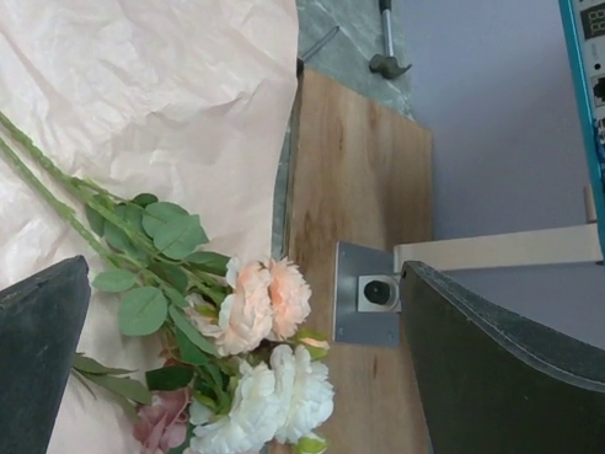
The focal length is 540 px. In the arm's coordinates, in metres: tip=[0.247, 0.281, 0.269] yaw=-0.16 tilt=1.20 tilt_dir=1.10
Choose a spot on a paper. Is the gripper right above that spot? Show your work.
Paper: at (112, 16)
Spot straight below the gripper: (12, 300)
Offset right in the picture ~ 0.053 m
Offset up in the picture ~ 0.225 m
Picture right, in the arm's axes = (cos(yaw), sin(yaw)) = (cos(-0.16), sin(-0.16)) = (0.987, -0.159)
Picture up, in the arm's axes = (-sin(yaw), cos(yaw)) = (0.159, 0.987)
Move = offset right * picture right + offset up * picture up = 0.053 * (0.987, -0.159) + 0.225 * (0.159, 0.987) = (0.088, 0.214) m
Target = tip + move = (0.247, 0.281) + (0.088, 0.214) = (0.335, 0.495) m
Distance to move = sqrt(0.088**2 + 0.214**2) = 0.231 m
Lined up (within 0.02 m)? 0.231 >= 0.02, so no
